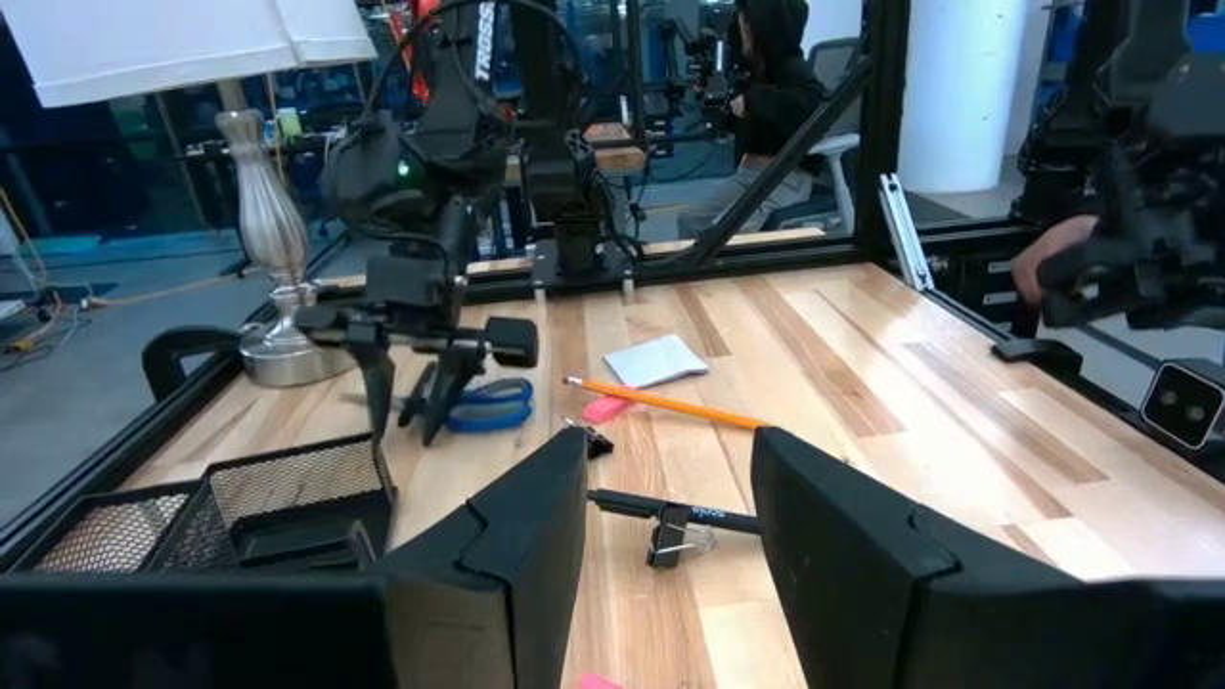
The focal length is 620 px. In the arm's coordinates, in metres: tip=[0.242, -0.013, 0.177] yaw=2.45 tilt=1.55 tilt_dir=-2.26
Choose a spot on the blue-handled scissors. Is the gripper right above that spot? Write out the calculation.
Blue-handled scissors: pixel (490, 400)
Going straight down, the gripper lands: below the picture
Gap right in the picture ≈ -0.125 m
Gap up in the picture ≈ 0.358 m
Picture right, in the arm's axes = (cos(yaw), sin(yaw)) = (cos(2.45), sin(2.45)) = (-0.770, 0.638)
Picture up, in the arm's axes = (-sin(yaw), cos(yaw)) = (-0.638, -0.770)
Move = gap right × picture right + gap up × picture up = -0.125 × (-0.770, 0.638) + 0.358 × (-0.638, -0.770) = (-0.132, -0.355) m
New position = tip + move = (0.242, -0.013) + (-0.132, -0.355) = (0.110, -0.368) m
Distance to move = √((-0.132)² + (-0.355)²) = 0.379 m
Lined up (within 0.02 m)? 0.379 ≥ 0.02, so no
